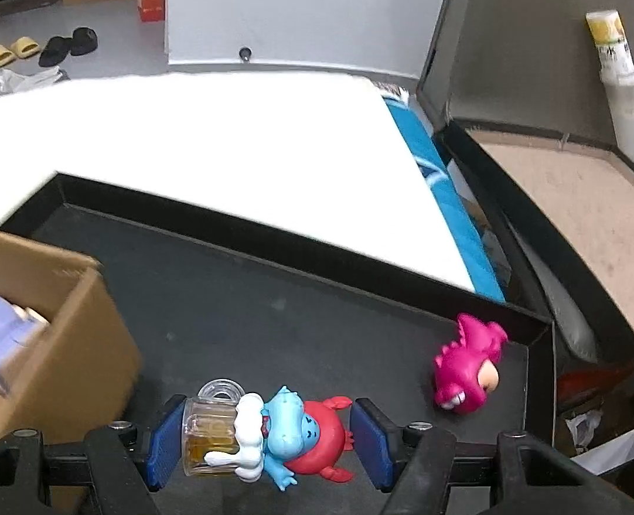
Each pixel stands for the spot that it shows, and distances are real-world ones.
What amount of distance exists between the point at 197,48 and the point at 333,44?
1.531ft

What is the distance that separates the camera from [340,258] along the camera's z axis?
297mm

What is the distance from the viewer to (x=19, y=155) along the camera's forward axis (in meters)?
0.370

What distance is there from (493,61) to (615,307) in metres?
0.425

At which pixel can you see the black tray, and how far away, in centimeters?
(201, 295), 29.0 centimeters

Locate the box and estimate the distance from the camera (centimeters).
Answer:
[78, 336], 15.7 centimeters

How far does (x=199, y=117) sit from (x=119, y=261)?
20.7 cm

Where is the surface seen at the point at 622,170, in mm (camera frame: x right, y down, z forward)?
(541, -165, 623)

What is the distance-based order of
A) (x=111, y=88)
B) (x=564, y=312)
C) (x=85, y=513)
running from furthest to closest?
(x=111, y=88) > (x=564, y=312) > (x=85, y=513)

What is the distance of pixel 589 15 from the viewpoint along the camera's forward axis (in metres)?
0.533

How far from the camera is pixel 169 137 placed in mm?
408

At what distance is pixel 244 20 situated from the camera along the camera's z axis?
128.6 centimetres

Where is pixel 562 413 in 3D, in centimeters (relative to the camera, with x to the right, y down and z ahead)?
(37.0, 21.7, 54.4)

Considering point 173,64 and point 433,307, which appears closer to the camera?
point 433,307

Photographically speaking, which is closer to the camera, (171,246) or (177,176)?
(171,246)

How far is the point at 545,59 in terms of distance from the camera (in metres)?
0.578

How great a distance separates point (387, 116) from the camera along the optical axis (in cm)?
47.4

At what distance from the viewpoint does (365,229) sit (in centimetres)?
35.2

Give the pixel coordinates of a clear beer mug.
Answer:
(212, 437)

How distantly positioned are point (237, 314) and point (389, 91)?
390mm

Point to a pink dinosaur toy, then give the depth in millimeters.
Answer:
(467, 365), 246 millimeters
